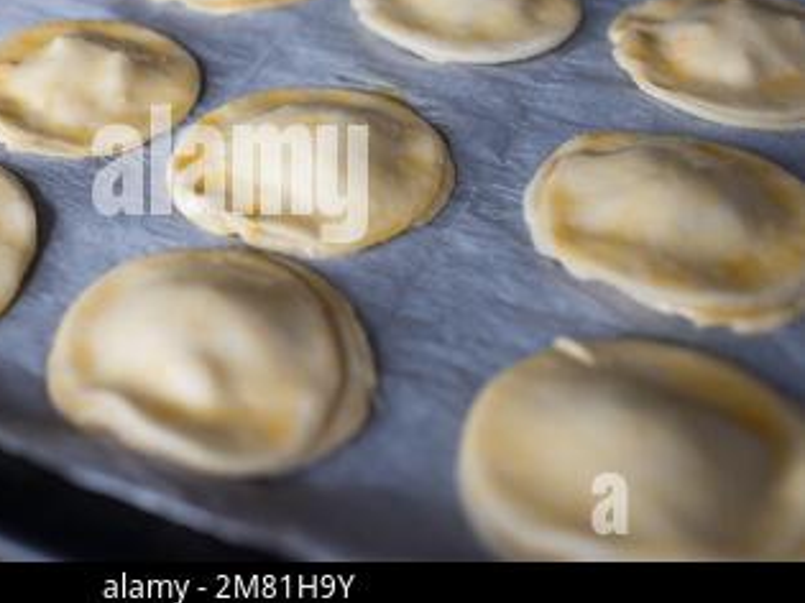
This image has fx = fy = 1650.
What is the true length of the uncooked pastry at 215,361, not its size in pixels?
Approximately 0.08m.
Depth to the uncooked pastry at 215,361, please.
Approximately 0.42m.
